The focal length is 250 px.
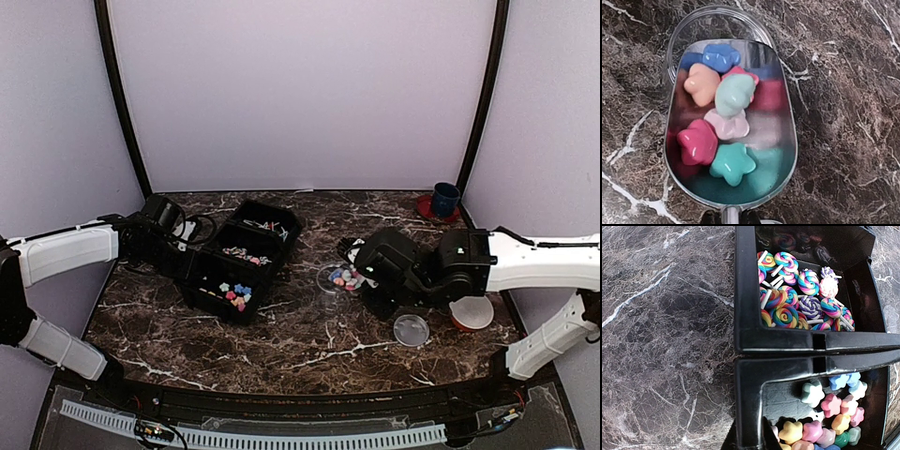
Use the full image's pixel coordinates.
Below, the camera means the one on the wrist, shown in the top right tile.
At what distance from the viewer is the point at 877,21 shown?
1.327 ft

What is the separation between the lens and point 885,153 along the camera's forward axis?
0.36m

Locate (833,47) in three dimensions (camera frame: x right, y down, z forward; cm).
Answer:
(12.1, -9.1, 34.8)

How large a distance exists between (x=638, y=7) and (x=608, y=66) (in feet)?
0.26

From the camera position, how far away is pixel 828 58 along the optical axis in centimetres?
34.1

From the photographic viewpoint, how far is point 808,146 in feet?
1.01

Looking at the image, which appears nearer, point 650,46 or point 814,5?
point 650,46

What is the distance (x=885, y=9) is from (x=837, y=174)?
1.094 ft

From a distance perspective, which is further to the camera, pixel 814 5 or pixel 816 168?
pixel 814 5

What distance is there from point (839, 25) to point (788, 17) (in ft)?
0.31

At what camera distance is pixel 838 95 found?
0.34m

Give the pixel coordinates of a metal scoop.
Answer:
[780,158]

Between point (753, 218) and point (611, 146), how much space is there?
196mm

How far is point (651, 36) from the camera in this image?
0.830ft

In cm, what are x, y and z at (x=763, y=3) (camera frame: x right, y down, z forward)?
(1.9, -14.3, 31.4)

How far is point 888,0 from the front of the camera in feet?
1.43

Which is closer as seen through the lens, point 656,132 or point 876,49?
point 656,132

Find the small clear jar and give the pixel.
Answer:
(713, 14)

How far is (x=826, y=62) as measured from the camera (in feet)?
1.11
